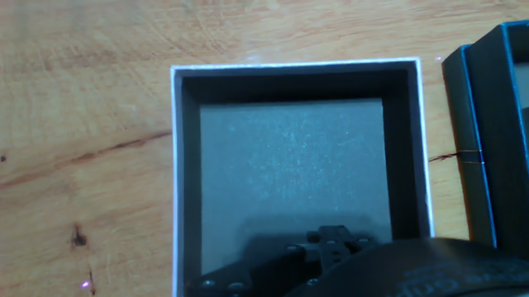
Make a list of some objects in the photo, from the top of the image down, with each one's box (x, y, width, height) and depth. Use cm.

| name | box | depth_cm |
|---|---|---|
| dark blue box | [443, 21, 86, 237] | 24.3 |
| white open box | [171, 58, 263, 239] | 28.4 |

